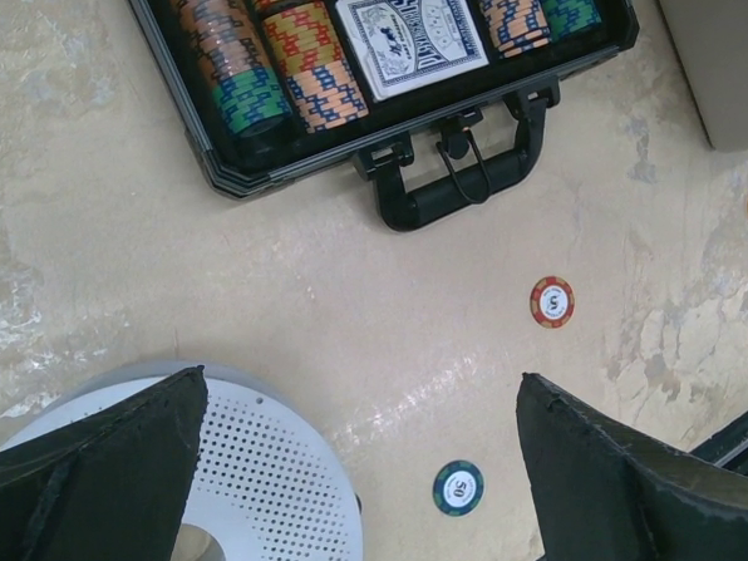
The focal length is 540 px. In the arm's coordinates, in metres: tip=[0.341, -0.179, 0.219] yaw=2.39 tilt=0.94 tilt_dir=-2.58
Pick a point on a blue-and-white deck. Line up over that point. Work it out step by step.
Blue-and-white deck: pixel (412, 38)
Spot straight below the gripper: (267, 346)
Offset right in the image ≈ 0.082 m
Offset up in the image ≈ 0.200 m
Image right, in the arm's axes = (cos(yaw), sin(yaw)) = (cos(2.39), sin(2.39)) = (-0.731, 0.683)
Image up, in the arm's axes = (-sin(yaw), cos(yaw)) = (-0.683, -0.731)
Move = offset right * image right + offset up * image up = 0.082 * (-0.731, 0.683) + 0.200 * (-0.683, -0.731) = (-0.197, -0.090) m
New position = tip + move = (0.341, -0.179) + (-0.197, -0.090) = (0.144, -0.269) m
Length of the move = sqrt((-0.197)^2 + (-0.090)^2) = 0.217 m
Lined up already (within 0.02 m)? 0.217 >= 0.02, so no
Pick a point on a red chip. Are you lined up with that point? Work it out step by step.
Red chip: pixel (552, 303)
Spot straight below the gripper: (267, 346)
Offset right in the image ≈ 0.216 m
Offset up in the image ≈ 0.032 m
Image right, in the arm's axes = (cos(yaw), sin(yaw)) = (cos(2.39), sin(2.39)) = (-0.731, 0.683)
Image up, in the arm's axes = (-sin(yaw), cos(yaw)) = (-0.683, -0.731)
Move = offset right * image right + offset up * image up = 0.216 * (-0.731, 0.683) + 0.032 * (-0.683, -0.731) = (-0.180, 0.124) m
New position = tip + move = (0.341, -0.179) + (-0.180, 0.124) = (0.161, -0.055) m
Length of the move = sqrt((-0.180)^2 + 0.124^2) = 0.219 m
Lined up (within 0.02 m)? 0.219 >= 0.02, so no
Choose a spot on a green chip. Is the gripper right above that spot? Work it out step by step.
Green chip: pixel (457, 487)
Spot straight below the gripper: (267, 346)
Offset right in the image ≈ 0.137 m
Offset up in the image ≈ -0.102 m
Image right, in the arm's axes = (cos(yaw), sin(yaw)) = (cos(2.39), sin(2.39)) = (-0.731, 0.683)
Image up, in the arm's axes = (-sin(yaw), cos(yaw)) = (-0.683, -0.731)
Move = offset right * image right + offset up * image up = 0.137 * (-0.731, 0.683) + (-0.102) * (-0.683, -0.731) = (-0.030, 0.168) m
New position = tip + move = (0.341, -0.179) + (-0.030, 0.168) = (0.311, -0.011) m
Length of the move = sqrt((-0.030)^2 + 0.168^2) = 0.171 m
Lined up (within 0.02 m)? 0.171 >= 0.02, so no
